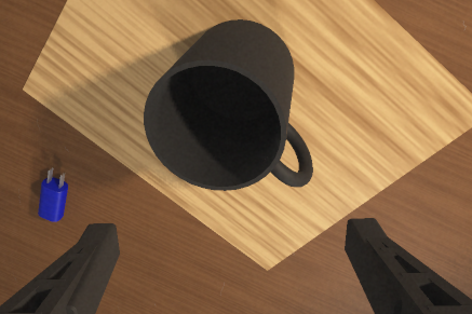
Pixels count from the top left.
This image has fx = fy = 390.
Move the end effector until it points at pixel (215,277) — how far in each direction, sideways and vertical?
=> 0.013 m to the left; 0.219 m down.
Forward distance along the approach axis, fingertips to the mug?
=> 0.207 m.
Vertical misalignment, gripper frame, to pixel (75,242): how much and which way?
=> 0.194 m down.
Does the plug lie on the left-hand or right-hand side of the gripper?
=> Left.
